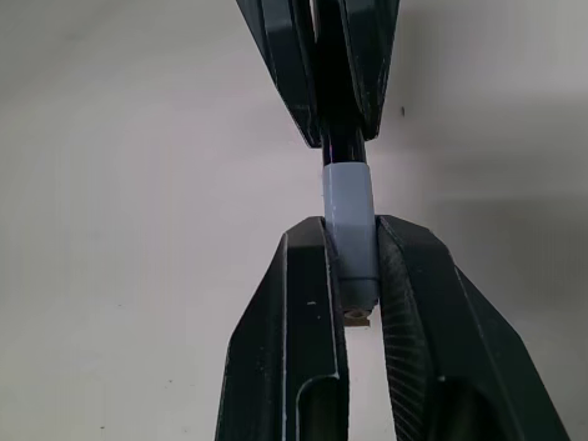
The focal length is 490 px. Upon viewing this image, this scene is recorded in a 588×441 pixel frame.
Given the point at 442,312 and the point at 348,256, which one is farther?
the point at 348,256

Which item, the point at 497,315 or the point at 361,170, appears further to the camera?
the point at 361,170

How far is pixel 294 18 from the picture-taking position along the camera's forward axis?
98mm

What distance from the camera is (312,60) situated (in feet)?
0.335

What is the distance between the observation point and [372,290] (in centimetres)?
9.1

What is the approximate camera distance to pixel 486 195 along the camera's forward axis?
151 mm

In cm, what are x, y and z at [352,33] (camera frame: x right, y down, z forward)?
(1.2, -3.7, 9.6)

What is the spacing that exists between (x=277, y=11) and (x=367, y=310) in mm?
62

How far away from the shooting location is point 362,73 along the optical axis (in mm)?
100

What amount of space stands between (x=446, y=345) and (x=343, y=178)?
42mm

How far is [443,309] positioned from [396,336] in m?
0.013

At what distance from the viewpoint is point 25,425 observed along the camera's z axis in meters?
0.151

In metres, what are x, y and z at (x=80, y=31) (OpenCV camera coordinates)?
(-0.091, -0.080, 0.203)

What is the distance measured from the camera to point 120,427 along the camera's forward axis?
0.148 meters

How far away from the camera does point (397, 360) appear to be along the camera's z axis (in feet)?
0.252

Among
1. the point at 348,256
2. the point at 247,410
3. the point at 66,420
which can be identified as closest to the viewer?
the point at 247,410
